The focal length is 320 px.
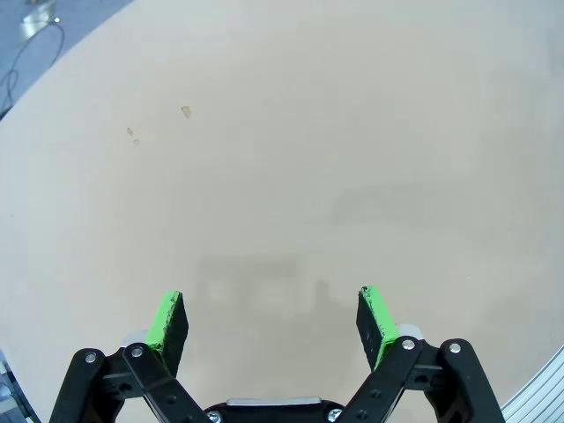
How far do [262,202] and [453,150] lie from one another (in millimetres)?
172

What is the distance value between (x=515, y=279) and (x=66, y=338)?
43.5 centimetres

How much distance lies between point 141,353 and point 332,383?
19.1 cm

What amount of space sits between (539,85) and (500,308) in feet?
0.804

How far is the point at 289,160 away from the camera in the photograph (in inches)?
10.05

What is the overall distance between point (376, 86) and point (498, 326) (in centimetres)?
24.3

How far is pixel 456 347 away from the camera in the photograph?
90mm

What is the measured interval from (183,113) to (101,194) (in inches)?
4.22

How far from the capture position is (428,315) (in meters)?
0.235

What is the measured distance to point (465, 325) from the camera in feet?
0.762

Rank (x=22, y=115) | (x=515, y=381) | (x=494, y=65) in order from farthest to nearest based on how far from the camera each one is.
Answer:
(x=22, y=115) → (x=494, y=65) → (x=515, y=381)

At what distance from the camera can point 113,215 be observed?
262 mm

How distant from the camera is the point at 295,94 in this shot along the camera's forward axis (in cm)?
26.1

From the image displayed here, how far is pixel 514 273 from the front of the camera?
0.233m

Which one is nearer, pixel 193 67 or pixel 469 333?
pixel 469 333

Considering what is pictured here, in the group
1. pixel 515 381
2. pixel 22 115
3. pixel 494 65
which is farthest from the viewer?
pixel 22 115

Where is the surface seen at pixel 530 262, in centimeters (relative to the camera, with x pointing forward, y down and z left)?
(23.3, 4.4, -23.4)

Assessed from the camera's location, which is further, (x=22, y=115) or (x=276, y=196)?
(x=22, y=115)

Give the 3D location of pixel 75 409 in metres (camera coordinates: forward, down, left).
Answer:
(0.063, 0.053, 0.057)

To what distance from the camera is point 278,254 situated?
24.8cm

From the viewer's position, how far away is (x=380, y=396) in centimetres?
7.3

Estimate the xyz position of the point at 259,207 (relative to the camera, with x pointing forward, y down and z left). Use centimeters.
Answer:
(25.3, -0.7, 1.8)
